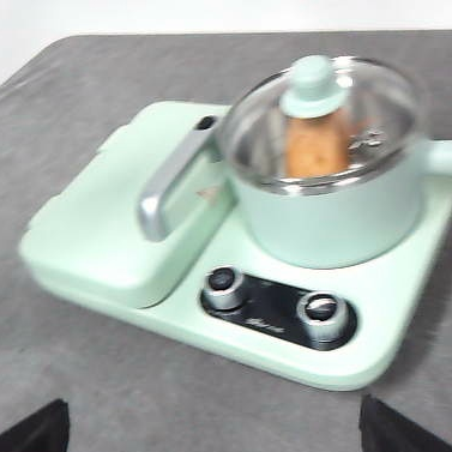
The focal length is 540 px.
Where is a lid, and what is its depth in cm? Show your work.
Location: (319, 84)
Endpoints: (240, 174), (406, 76)
Apparent size = √((406 − 240)² + (174 − 76)²) = 193 px
Real size ≈ 15.1 cm
Depth = focal length × real size ÷ apparent size = 540 × 15.1 ÷ 193 = 42.2 cm
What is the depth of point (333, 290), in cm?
42.1
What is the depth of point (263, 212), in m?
0.42
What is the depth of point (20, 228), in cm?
68.9
